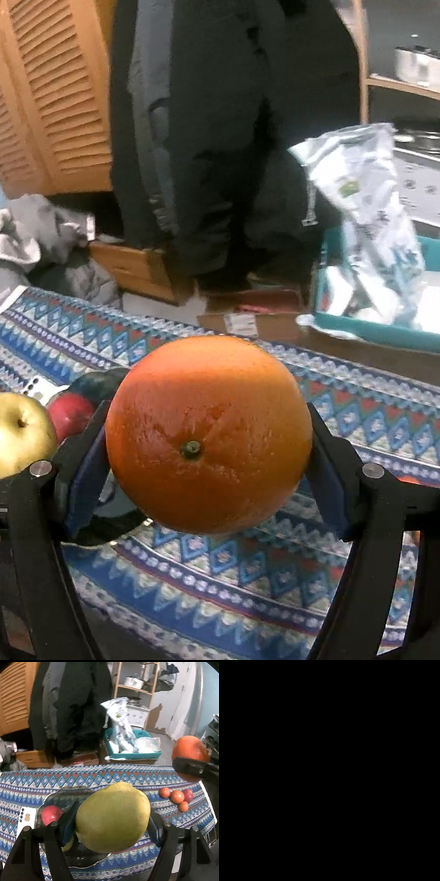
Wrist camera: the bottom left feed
Range to the large yellow-green pear seen at (112,818)?

It's about 6.5cm away.

Please compare the red apple seen at (51,814) and the table seen at (26,787) and say which is nearer to the camera.

It looks like the red apple is nearer.

Guess how far the dark plate seen at (70,795) is from the lens.

31.7cm or so.

Please report the distance between the lens and the white phone seen at (26,819).

Around 23.6cm.

How distant is the large yellow-green pear seen at (112,818) from the table seen at (26,787)?

Estimated: 41.1cm.

Where along the depth axis is the spot at pixel (132,769), counting from the camera?

It's roughly 42.9cm from the lens.

Depth reading at the spot at pixel (147,819)?

Looks like 7.3cm.

the spot at pixel (58,729) or the spot at pixel (84,828) nearer to camera

The spot at pixel (84,828) is in front.

